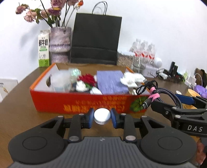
what depth is the red cardboard box @ column 82, row 102 at
Maybe 215 millimeters.

what is distance of the white bottle cap @ column 102, row 116 to the camera
I'd estimate 130 millimeters.

How far away from the viewer does the milk carton @ column 44, row 48 sit?
469 millimeters.

Estimate the camera's range to the black paper bag @ column 96, row 40.
About 476 millimeters from the camera.

does the surface at column 32, row 96 sit further than 500 millimeters away from the lens
True or false?
False.

Which of the surface at column 157, row 116 and the surface at column 68, row 48 is at the front, depth-wise?
I'd say the surface at column 157, row 116.

